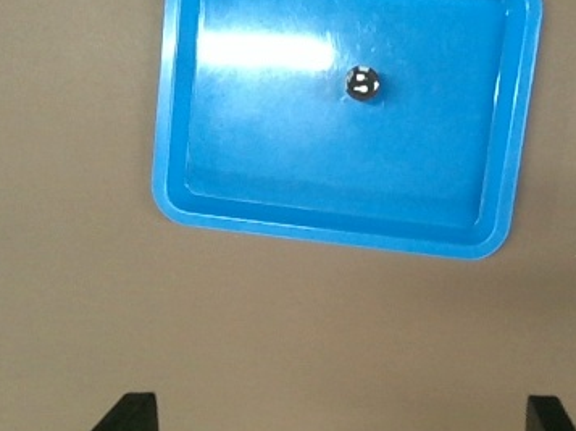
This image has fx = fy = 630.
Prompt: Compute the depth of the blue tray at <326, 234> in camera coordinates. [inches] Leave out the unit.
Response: 23.1

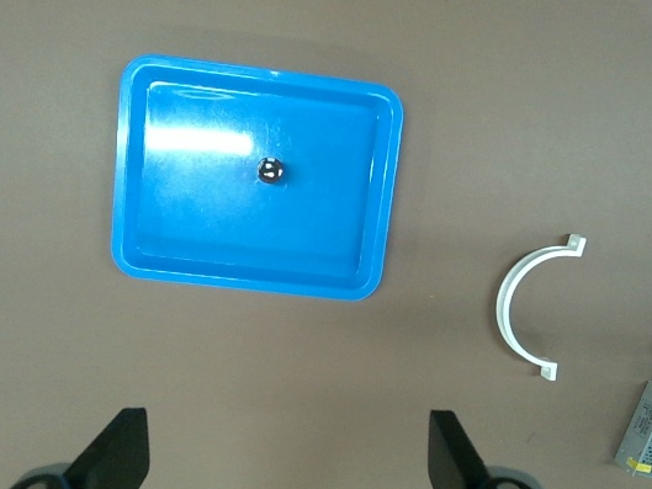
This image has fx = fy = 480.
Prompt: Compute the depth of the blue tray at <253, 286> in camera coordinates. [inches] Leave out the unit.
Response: 23.4

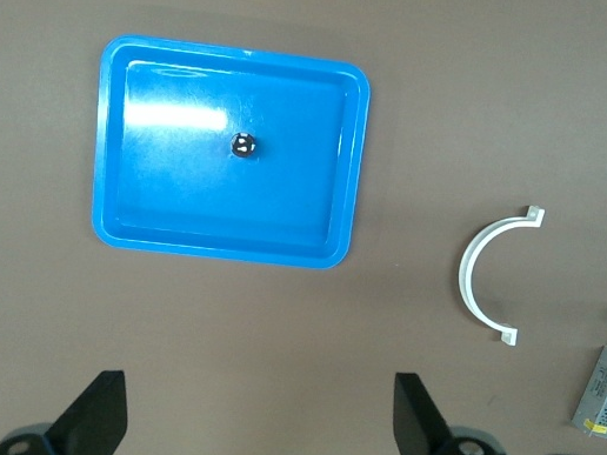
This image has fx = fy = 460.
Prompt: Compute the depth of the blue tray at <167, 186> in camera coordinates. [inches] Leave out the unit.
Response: 23.6

